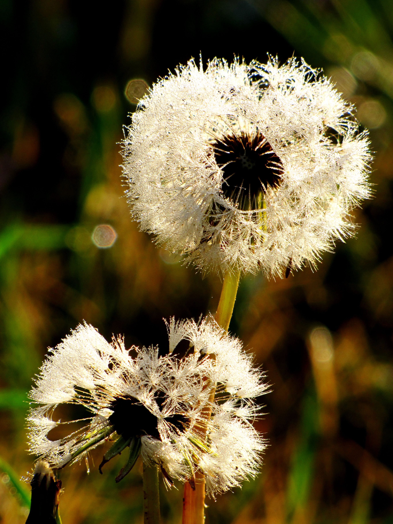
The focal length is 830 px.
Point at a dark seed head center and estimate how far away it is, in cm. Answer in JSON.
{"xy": [247, 167], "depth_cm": 15.0}
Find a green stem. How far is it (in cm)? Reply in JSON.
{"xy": [227, 299], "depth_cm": 15.1}
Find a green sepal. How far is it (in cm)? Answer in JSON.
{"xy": [88, 444], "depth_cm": 14.2}
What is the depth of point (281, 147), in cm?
14.9
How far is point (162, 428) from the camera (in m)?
0.14
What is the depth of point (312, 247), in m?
0.15
